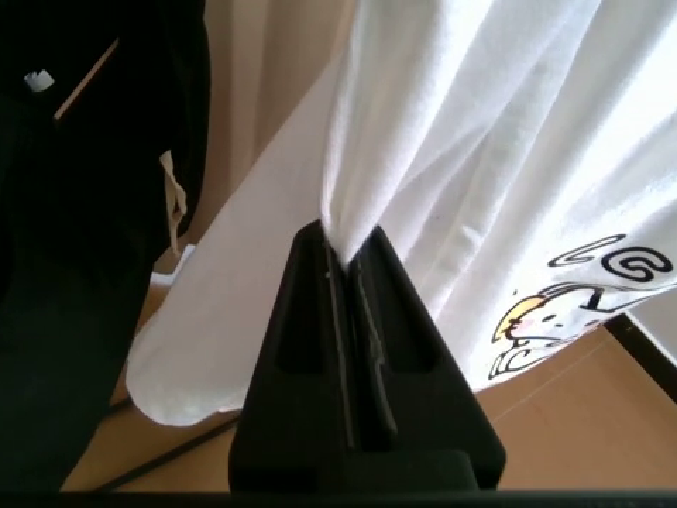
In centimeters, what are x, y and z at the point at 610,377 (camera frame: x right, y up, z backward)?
(75.1, -34.3, -133.8)

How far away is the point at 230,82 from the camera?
82.8cm

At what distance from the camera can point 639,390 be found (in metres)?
1.33

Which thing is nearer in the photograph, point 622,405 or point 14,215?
point 14,215

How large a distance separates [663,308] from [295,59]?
1127 millimetres

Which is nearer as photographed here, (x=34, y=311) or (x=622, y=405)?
(x=34, y=311)

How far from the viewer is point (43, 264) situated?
0.28 m

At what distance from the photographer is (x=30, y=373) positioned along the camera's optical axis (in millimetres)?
302

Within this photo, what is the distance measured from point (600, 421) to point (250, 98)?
118.8 centimetres

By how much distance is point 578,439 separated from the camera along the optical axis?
47.95 inches

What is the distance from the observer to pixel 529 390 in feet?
4.20

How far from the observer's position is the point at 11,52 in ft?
0.89

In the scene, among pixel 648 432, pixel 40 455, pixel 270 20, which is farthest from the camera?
pixel 648 432

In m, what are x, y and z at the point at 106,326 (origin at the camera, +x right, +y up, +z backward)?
(-0.186, -0.058, -0.356)

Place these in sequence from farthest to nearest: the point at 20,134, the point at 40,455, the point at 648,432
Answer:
the point at 648,432 → the point at 40,455 → the point at 20,134

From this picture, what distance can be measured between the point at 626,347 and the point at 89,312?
1475mm

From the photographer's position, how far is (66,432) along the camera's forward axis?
1.176 ft

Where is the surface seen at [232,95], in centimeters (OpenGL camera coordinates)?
(-20.0, 29.8, -85.3)

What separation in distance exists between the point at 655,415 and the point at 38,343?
1.49 meters

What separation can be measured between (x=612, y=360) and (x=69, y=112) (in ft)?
4.89

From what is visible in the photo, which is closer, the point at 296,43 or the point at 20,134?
the point at 20,134

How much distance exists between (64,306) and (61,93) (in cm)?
15.2

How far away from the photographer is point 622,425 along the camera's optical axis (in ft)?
4.14
